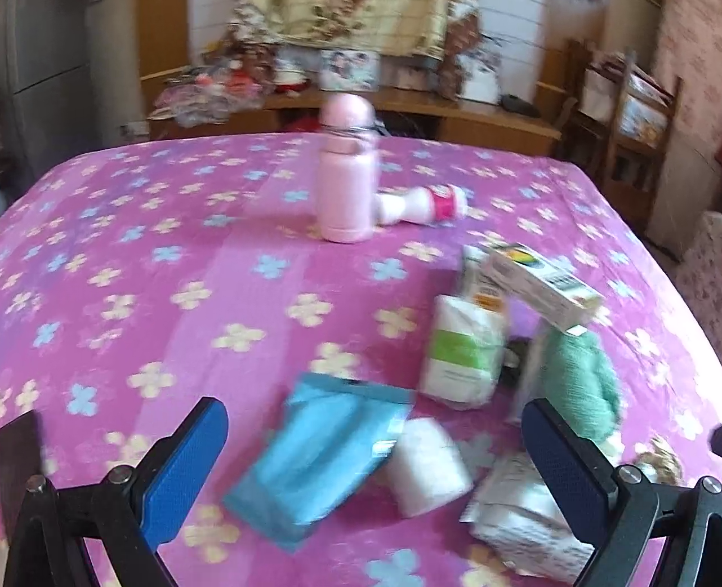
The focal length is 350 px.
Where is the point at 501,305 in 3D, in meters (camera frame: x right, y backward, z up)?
(0.117, -0.272, -0.010)

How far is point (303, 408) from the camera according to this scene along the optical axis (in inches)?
8.35

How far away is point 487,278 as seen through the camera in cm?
29.5

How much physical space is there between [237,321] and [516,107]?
5.348 ft

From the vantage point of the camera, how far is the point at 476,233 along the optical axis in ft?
1.423

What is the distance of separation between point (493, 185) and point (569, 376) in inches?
17.81

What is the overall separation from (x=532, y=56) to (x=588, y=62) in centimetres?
28.7

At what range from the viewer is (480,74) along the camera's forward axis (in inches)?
52.76

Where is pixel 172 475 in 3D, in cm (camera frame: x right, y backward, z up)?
(-4.8, -7.0, -4.6)

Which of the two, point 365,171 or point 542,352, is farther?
point 365,171

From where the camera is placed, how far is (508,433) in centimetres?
23.2

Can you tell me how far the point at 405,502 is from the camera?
0.178 metres

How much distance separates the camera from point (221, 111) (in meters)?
1.184

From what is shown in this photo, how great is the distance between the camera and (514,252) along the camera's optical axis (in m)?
0.283

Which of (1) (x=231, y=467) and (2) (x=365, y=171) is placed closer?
(1) (x=231, y=467)

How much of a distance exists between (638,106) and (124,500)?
173.6 centimetres

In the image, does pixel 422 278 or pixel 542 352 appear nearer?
pixel 542 352
